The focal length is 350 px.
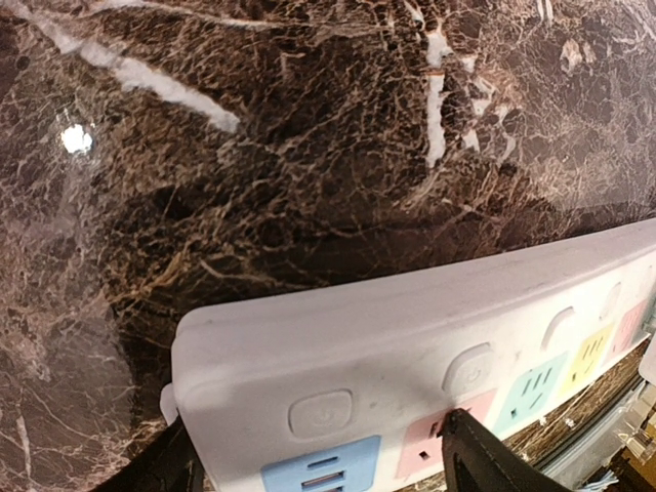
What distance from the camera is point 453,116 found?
0.090 m

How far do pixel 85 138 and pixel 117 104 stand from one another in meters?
0.011

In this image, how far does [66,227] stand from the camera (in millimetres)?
70

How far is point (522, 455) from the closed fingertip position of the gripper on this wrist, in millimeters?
241

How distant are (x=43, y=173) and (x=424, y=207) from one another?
0.101 m

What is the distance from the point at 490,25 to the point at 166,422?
0.531 feet

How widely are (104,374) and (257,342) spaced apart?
56 millimetres

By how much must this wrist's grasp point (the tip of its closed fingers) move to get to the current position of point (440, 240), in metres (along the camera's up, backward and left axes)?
(0.056, -0.012, -0.035)

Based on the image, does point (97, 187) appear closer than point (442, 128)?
Yes

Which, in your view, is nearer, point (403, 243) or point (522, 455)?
point (403, 243)

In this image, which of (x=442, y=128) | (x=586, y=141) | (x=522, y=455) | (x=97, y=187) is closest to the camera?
(x=97, y=187)

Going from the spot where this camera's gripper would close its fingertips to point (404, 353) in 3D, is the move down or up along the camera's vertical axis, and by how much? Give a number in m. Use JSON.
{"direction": "up", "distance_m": 0.031}

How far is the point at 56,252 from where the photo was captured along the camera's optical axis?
0.071 meters

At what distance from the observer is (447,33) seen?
0.262 feet

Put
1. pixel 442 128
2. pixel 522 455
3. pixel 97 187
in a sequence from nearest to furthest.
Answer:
pixel 97 187
pixel 442 128
pixel 522 455

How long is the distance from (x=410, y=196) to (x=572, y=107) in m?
0.082

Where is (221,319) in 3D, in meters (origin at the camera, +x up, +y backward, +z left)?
(-0.017, -0.080, 0.023)

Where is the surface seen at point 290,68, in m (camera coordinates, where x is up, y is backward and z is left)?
(0.041, -0.073, 0.007)

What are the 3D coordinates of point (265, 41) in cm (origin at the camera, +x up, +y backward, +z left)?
(4.6, -6.9, 1.2)

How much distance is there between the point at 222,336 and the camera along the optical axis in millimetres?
74

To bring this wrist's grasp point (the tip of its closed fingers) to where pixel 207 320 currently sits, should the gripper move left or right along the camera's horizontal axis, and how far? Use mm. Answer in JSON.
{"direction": "left", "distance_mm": 29}

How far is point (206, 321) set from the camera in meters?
0.080

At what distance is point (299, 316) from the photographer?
80mm

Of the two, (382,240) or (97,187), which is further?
(382,240)

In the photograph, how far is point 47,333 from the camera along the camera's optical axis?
77 millimetres

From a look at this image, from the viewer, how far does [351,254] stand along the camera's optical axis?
9.7 cm

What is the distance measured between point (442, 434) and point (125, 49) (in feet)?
0.432
